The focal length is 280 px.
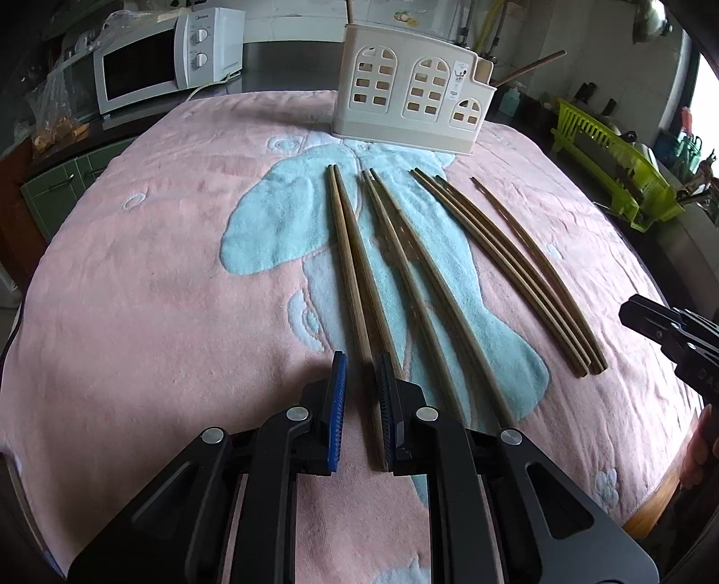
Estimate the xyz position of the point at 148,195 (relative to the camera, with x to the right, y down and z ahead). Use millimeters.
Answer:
(-192, -86, 184)

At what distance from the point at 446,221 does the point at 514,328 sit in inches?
4.03

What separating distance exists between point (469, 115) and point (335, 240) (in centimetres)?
25.9

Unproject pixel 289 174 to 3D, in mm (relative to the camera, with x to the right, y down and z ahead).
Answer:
(-63, -101, 221)

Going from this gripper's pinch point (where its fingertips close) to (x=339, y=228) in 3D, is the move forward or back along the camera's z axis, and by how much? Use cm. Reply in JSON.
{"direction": "forward", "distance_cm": 5.6}

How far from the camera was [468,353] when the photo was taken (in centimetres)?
14.5

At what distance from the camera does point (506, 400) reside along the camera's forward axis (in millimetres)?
130

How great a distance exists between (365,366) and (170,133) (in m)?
0.40

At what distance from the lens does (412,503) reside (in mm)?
94

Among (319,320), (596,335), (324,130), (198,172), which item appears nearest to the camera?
(319,320)

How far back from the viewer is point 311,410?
84 millimetres

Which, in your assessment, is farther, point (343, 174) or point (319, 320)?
point (343, 174)

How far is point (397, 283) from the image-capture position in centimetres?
16.8

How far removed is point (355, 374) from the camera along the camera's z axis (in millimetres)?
129

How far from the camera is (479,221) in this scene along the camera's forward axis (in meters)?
0.22

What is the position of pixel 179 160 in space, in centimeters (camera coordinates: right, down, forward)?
(-19.4, -13.9, 22.4)

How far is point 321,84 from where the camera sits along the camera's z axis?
57.7 cm

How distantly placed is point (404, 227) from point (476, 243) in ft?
0.20

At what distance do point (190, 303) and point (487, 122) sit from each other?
0.67 meters

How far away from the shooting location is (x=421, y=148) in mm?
306

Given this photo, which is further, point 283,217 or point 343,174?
point 343,174

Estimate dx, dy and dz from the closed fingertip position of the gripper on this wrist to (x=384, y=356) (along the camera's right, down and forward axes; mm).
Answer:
(10, -7, -15)

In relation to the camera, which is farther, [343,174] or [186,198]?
[343,174]

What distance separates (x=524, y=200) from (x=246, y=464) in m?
0.35

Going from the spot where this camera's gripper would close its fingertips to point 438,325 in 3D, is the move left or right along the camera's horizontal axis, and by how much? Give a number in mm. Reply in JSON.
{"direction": "right", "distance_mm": 44}

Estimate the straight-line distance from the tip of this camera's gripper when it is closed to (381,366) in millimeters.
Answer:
23

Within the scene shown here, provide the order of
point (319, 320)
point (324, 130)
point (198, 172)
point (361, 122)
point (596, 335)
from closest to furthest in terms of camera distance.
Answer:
point (319, 320) → point (596, 335) → point (198, 172) → point (361, 122) → point (324, 130)
